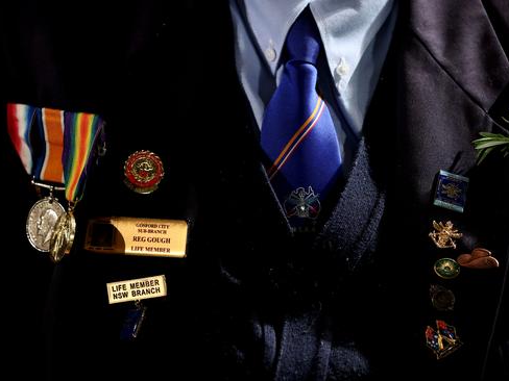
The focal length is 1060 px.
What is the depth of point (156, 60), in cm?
86.5
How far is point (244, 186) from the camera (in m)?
0.86
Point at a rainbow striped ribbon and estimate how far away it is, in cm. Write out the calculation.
Position in the image: (78, 150)
Endpoints: (71, 201), (83, 112)
Apparent size = sqrt((83 - 71)^2 + (201 - 112)^2) = 90 px
True size: about 7.3 cm
Depth = focal length * true size / apparent size = 1060 * 7.3 / 90 = 86.0 cm
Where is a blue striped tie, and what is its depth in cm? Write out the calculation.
Position in the image: (299, 130)
Endpoints: (299, 16), (301, 224)
Apparent size = sqrt((301 - 299)^2 + (224 - 16)^2) = 208 px
True size: about 16.9 cm
Depth = focal length * true size / apparent size = 1060 * 16.9 / 208 = 86.1 cm
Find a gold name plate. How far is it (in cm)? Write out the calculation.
Position in the image: (138, 236)
Endpoints: (86, 234), (186, 238)
Apparent size = sqrt((186 - 86)^2 + (238 - 234)^2) = 100 px
True size: about 8.1 cm
Depth = focal length * true size / apparent size = 1060 * 8.1 / 100 = 85.9 cm
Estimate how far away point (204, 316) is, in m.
0.86
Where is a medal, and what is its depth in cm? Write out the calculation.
Position in the image: (53, 166)
Endpoints: (51, 109), (55, 261)
Apparent size = sqrt((55 - 51)^2 + (261 - 109)^2) = 152 px
True size: about 12.5 cm
Depth = focal length * true size / apparent size = 1060 * 12.5 / 152 = 87.2 cm
